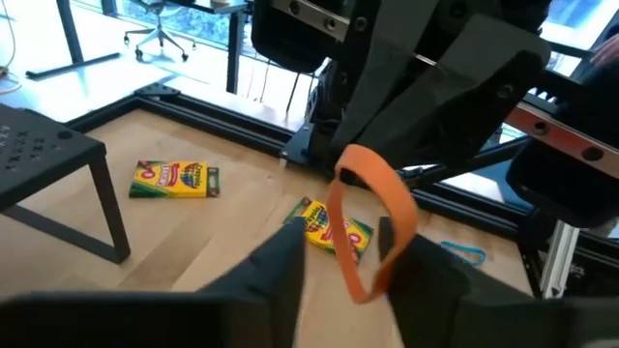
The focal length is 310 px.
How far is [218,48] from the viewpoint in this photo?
129.58 inches

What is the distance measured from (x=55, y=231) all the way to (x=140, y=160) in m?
0.145

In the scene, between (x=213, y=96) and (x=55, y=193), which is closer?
(x=55, y=193)

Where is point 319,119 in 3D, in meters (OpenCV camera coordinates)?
(0.011, -0.089, 0.481)

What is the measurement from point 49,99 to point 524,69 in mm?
2620

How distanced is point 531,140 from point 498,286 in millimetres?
112

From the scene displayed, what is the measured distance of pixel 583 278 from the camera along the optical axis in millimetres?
498

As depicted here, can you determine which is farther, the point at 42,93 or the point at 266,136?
the point at 42,93

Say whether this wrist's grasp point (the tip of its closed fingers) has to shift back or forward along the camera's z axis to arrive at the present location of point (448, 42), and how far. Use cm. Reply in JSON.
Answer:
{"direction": "forward", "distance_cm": 2.3}

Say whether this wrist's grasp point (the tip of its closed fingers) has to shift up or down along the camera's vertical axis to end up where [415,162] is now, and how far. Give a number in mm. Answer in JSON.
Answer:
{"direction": "up", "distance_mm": 25}

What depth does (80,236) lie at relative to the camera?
0.351 m

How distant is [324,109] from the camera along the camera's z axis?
18.41 inches

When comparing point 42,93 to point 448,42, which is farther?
point 42,93

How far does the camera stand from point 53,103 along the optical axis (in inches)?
77.35

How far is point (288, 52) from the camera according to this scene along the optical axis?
17.4 cm

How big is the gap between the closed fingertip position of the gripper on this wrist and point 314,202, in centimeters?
36.2

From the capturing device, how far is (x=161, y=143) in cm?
52.3

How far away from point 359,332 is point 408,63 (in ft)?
0.993

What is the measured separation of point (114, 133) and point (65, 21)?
2.534 metres

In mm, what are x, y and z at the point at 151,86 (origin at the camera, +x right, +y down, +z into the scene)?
(-323, -182, 624)

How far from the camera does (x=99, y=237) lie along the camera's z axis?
0.357 m

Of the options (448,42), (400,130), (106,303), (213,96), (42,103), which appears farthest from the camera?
(42,103)

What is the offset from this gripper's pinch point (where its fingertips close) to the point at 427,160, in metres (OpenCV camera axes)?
(0.039, -0.026, 0.024)

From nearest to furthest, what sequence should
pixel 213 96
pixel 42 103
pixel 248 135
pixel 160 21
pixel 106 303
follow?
pixel 106 303 < pixel 248 135 < pixel 213 96 < pixel 42 103 < pixel 160 21

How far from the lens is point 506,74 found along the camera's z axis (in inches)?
4.48

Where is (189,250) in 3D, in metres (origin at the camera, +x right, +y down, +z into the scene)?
(-0.146, 0.087, 0.369)

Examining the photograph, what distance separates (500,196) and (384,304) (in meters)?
0.364
